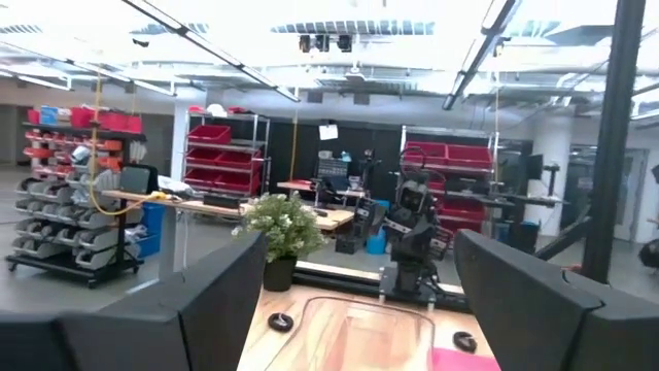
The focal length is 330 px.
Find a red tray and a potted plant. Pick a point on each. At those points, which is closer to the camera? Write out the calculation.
Red tray: pixel (209, 134), depth ≈ 491.8 cm
Potted plant: pixel (278, 215), depth ≈ 73.6 cm
Compare the depths: 73.6 < 491.8
Closer: potted plant
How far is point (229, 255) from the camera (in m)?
0.08
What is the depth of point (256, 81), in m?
5.06
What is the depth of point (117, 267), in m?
3.09
